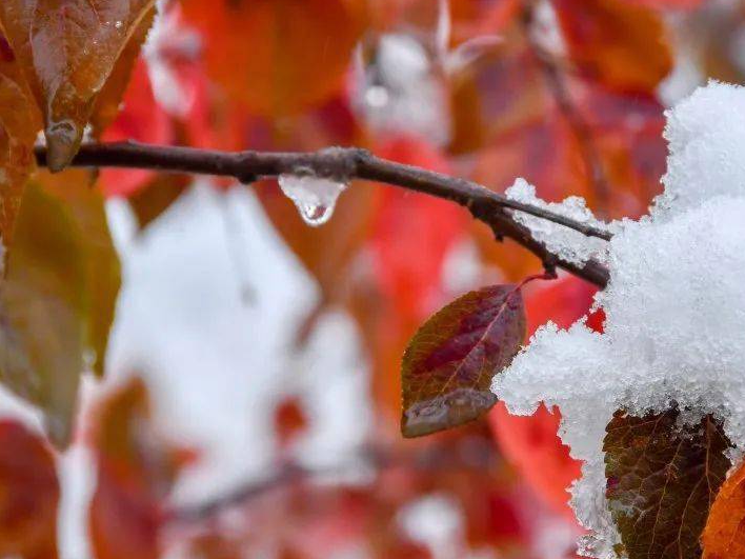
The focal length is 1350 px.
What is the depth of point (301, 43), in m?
0.28
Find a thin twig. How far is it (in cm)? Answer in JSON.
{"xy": [348, 170], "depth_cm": 19.2}
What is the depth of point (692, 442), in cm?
17.5
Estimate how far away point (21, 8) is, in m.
0.15
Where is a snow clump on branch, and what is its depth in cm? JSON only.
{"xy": [742, 291], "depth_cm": 17.9}
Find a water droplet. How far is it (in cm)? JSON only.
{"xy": [313, 195], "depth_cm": 20.7}
